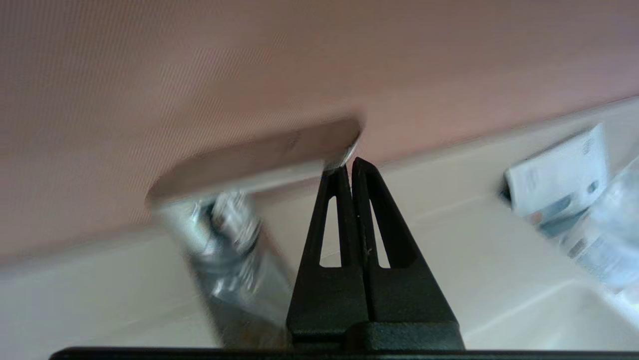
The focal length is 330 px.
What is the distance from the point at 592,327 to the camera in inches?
11.32

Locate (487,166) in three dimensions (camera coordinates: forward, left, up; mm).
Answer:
(323, -167, 18)

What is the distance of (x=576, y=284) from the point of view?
0.28 m

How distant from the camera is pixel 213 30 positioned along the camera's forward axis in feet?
0.60

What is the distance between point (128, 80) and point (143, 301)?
0.19 m

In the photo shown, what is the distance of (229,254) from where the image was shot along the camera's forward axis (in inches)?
6.40

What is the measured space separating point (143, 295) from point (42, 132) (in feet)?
0.50

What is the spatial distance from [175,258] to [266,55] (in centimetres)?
17.4

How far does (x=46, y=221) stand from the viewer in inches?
8.34

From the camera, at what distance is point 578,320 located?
0.30 m

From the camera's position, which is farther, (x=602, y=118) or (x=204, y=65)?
(x=602, y=118)

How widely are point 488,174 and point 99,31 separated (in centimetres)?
33.6

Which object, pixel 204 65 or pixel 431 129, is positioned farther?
pixel 431 129

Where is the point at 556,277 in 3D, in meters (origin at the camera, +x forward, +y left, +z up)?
(0.281, -0.207, -0.082)

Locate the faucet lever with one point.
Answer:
[259, 154]

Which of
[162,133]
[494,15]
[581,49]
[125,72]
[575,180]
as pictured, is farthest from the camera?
[575,180]

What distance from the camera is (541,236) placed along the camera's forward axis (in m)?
0.32

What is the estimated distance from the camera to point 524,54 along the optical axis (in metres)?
0.28
